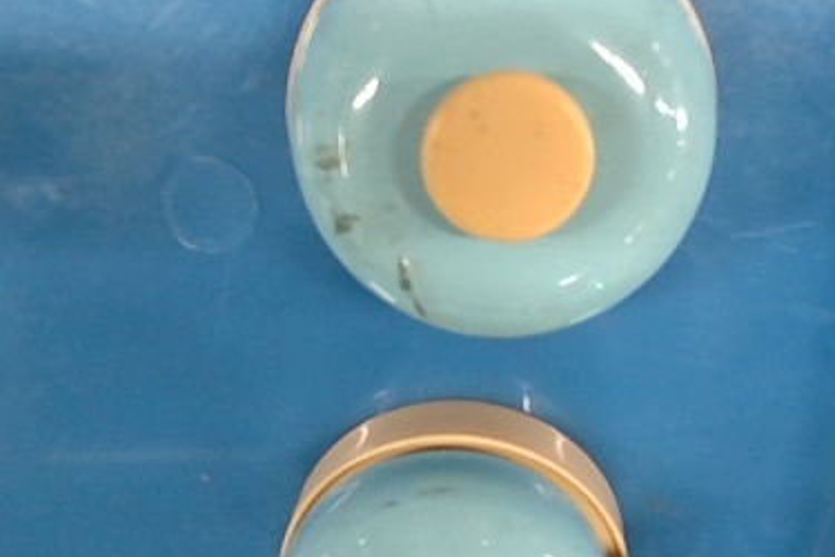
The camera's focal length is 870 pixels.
What's the depth to the orange-bodied button at (506, 154)?
(A) 99 millimetres
(B) 201 millimetres
(C) 408 millimetres
(D) 49 millimetres
A
Judging by the image, how wide do you think the orange-bodied button at (506, 154) is?
20 millimetres
